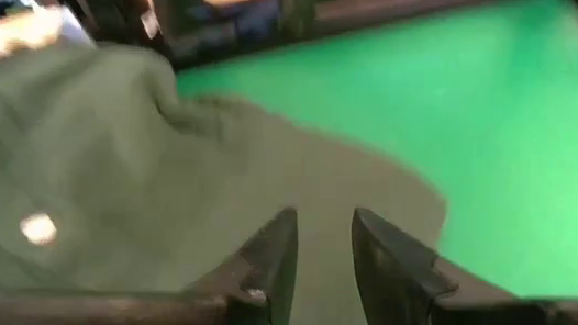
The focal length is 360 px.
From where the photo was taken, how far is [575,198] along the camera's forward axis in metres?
0.171

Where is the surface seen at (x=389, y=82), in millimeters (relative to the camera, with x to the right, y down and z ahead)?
(67, -53, 237)

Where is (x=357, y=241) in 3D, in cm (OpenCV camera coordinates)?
(2.0, 2.3, 10.3)

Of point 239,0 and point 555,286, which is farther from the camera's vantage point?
point 239,0

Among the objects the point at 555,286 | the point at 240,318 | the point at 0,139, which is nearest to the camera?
the point at 240,318

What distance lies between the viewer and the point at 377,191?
7.46 inches

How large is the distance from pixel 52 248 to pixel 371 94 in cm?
20.7

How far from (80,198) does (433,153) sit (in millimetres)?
201

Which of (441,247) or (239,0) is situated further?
(239,0)

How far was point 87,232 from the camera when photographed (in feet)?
0.629

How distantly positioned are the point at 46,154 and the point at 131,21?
0.120m

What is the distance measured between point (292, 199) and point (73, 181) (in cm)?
12.8

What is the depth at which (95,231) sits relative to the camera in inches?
7.56

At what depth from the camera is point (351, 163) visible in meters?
0.202

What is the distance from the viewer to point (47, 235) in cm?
18.9

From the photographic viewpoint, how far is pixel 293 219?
9.8 cm

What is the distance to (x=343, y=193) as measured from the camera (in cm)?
19.2

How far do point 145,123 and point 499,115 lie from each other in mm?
213

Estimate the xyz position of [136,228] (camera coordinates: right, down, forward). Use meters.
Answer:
(-0.084, 0.036, 0.194)

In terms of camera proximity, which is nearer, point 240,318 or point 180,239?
point 240,318

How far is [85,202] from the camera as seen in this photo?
7.86 inches

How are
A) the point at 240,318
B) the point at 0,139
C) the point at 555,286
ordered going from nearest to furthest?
1. the point at 240,318
2. the point at 555,286
3. the point at 0,139

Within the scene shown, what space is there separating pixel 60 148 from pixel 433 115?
0.738 ft
